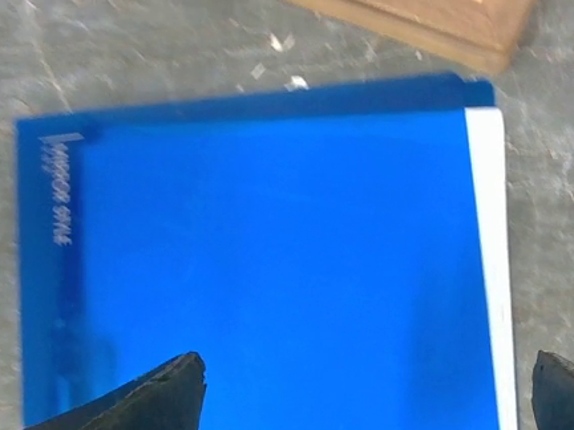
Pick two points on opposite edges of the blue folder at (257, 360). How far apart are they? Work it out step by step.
Actual span ≈ 25.0 cm
Edge pixels: (26, 373), (508, 346)
Span in the image = √((508 - 26)² + (373 - 346)²) = 483 px
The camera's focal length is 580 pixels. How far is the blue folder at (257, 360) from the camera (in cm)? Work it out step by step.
Distance = focal length · actual span / span in the image = 580 · 25.0 / 483 = 30.0 cm
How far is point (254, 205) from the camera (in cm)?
29.6
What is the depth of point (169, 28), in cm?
30.7
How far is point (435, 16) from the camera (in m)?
0.270
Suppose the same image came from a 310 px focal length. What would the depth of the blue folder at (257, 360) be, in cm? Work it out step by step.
Distance = focal length · actual span / span in the image = 310 · 25.0 / 483 = 16.0 cm
